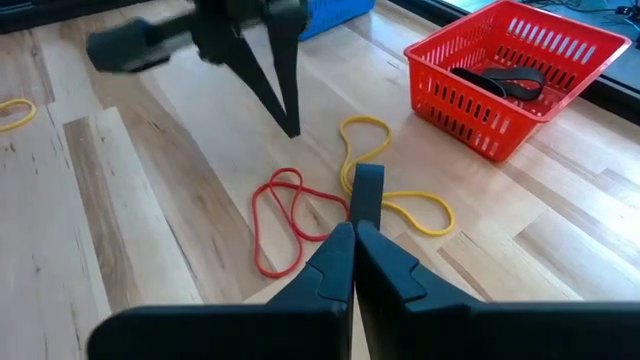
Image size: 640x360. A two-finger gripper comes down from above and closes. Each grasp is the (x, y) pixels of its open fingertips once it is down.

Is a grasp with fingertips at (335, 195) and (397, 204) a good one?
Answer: Yes

